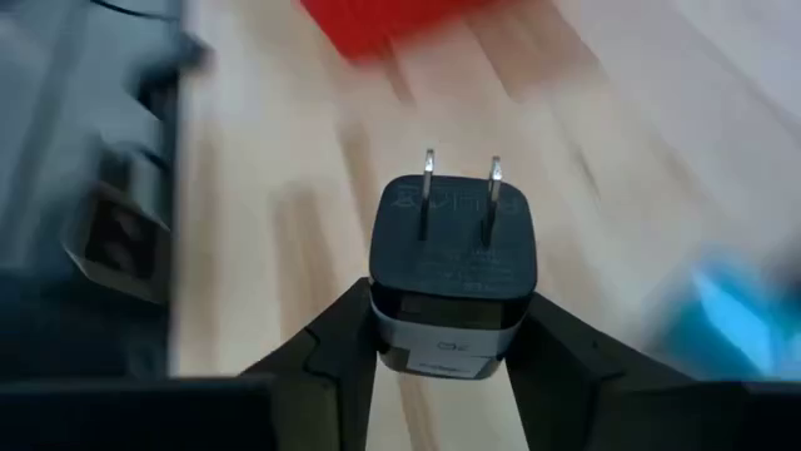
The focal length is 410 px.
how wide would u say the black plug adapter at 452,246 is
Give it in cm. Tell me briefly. In reality, the black plug adapter at 452,246 is 3.1 centimetres wide.
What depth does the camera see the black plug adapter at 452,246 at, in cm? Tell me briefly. The camera sees the black plug adapter at 452,246 at a depth of 7.7 centimetres.
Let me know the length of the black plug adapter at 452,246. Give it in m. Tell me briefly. Taking its longest dimension, the black plug adapter at 452,246 measures about 0.045 metres.
